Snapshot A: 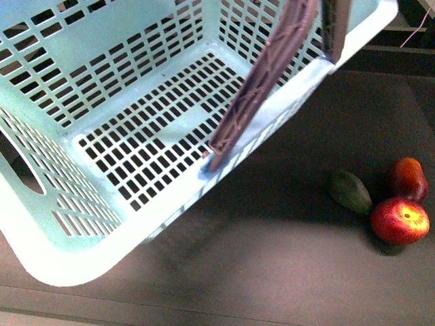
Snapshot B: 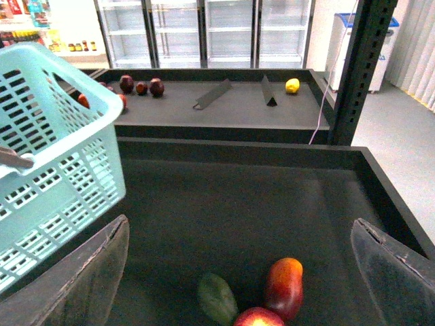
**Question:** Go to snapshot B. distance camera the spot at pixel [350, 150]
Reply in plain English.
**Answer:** From where the picture was taken, the spot at pixel [350, 150] is about 0.777 m away.

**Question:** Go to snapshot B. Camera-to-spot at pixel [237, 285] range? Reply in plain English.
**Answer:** Measured from the camera, the spot at pixel [237, 285] is 0.496 m away.

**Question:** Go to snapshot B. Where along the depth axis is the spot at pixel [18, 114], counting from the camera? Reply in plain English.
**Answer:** The z-distance from the camera to the spot at pixel [18, 114] is 0.453 m.

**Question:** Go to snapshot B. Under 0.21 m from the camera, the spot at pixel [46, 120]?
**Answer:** No.

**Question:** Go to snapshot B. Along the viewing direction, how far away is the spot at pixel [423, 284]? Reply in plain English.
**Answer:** The spot at pixel [423, 284] lies at roughly 0.069 m from the camera.

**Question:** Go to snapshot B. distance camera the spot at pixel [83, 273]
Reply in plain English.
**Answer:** From where the picture was taken, the spot at pixel [83, 273] is about 0.071 m away.

